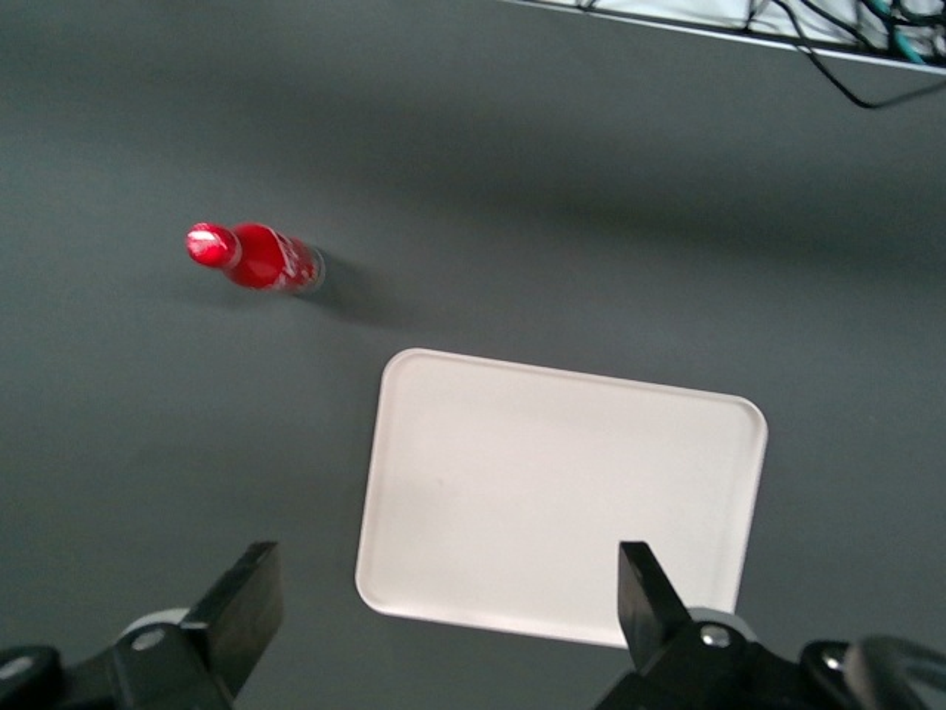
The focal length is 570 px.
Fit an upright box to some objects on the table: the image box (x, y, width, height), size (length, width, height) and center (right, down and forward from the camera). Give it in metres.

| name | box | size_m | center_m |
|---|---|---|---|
| red bottle | [186, 223, 139, 70] | [0.054, 0.046, 0.170] | [-0.166, -0.077, 0.469] |

